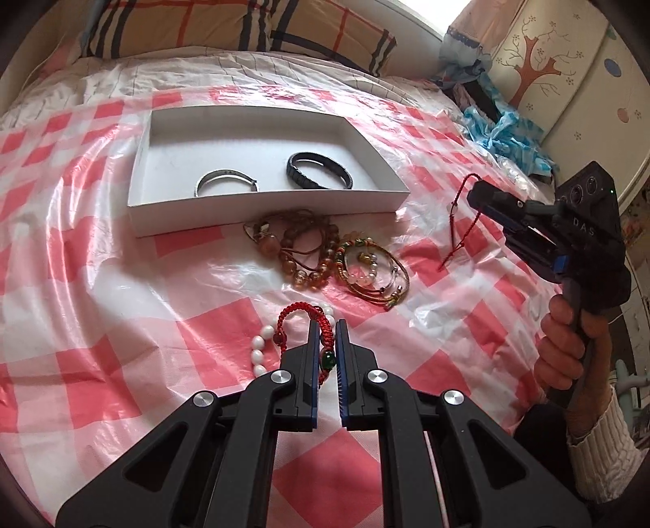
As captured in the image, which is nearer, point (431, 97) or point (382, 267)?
point (382, 267)

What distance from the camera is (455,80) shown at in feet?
3.311

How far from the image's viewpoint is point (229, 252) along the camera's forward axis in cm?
18.6

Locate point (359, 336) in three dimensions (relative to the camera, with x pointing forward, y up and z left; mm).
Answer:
(179, -53, -26)

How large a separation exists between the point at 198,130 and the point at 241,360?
284 mm

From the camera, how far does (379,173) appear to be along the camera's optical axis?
316mm

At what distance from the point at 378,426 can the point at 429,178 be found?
1.225 feet

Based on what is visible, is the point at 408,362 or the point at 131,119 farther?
the point at 131,119

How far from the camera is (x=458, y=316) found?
22.0 cm

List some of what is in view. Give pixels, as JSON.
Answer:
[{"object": "painted tree", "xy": [536, 68]}, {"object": "glossy red-and-white checked plastic sheet", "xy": [101, 284]}, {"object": "black band", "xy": [318, 174]}, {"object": "thin red cord bracelet", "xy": [462, 220]}, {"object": "silver bangle", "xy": [225, 183]}, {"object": "red braided bracelet", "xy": [298, 318]}]

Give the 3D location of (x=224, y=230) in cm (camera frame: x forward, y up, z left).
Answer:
(19.6, 2.9, 8.3)

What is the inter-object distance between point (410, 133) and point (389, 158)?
0.949 feet

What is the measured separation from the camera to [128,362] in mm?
107

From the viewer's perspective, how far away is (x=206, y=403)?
0.063 meters

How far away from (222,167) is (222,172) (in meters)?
0.018

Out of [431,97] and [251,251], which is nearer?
[251,251]

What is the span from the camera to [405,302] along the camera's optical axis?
0.221m

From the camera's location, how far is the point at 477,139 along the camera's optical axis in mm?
895
